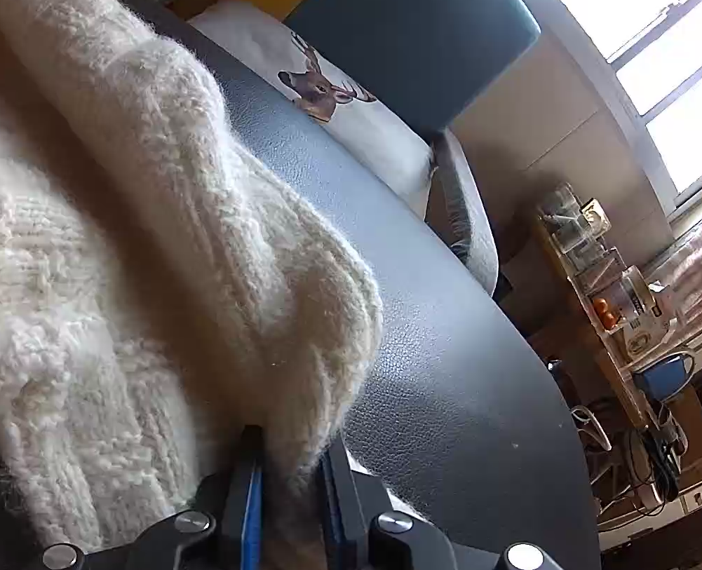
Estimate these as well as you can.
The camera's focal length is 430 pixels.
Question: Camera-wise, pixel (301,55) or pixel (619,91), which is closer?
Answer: That's pixel (301,55).

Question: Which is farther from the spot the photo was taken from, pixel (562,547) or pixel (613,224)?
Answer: Looks like pixel (613,224).

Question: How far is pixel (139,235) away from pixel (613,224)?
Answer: That's roughly 141.1 centimeters.

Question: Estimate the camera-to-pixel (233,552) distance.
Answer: 6.1 centimeters or so.

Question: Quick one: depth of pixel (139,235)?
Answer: Depth: 10.8 centimeters.

